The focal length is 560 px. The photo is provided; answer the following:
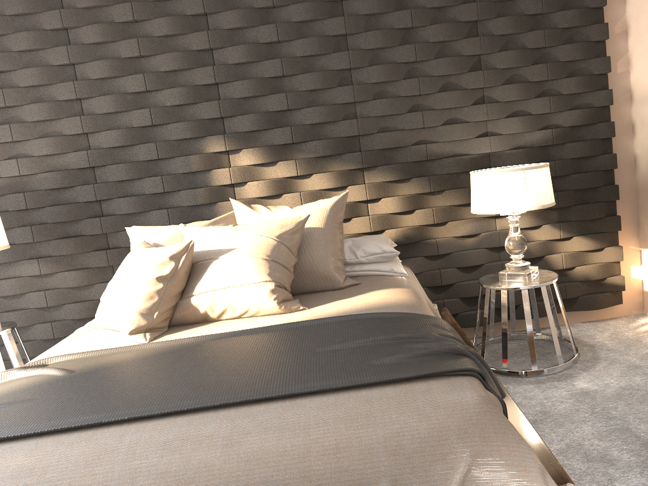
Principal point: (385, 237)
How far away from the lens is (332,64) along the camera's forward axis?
10.9 feet

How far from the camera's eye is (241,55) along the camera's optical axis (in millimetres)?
3265

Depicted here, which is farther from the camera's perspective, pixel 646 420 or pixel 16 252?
pixel 16 252

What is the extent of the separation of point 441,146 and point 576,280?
1.24 meters

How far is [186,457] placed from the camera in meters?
1.40

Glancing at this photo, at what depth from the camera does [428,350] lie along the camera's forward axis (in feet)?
5.74

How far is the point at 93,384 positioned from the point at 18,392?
0.85 ft

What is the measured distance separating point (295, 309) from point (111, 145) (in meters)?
1.72

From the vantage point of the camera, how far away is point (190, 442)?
1437 mm

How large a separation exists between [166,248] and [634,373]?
235cm

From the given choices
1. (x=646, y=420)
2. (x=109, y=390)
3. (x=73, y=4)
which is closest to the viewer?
(x=109, y=390)

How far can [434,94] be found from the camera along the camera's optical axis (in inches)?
134

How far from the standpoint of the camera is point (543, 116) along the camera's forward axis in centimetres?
349

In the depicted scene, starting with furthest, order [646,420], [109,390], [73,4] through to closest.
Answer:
1. [73,4]
2. [646,420]
3. [109,390]

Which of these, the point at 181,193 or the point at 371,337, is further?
the point at 181,193

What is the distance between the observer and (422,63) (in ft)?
11.1

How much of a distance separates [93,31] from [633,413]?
136 inches

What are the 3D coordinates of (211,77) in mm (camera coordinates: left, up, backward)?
(1023, 940, -3272)

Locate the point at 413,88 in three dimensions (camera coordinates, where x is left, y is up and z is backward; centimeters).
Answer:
(-17, 90, -337)

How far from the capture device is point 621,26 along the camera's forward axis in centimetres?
351

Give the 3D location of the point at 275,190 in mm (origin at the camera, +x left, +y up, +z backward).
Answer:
(666, 288, -3384)

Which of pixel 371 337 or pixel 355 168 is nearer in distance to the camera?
pixel 371 337

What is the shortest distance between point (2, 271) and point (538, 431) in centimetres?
317
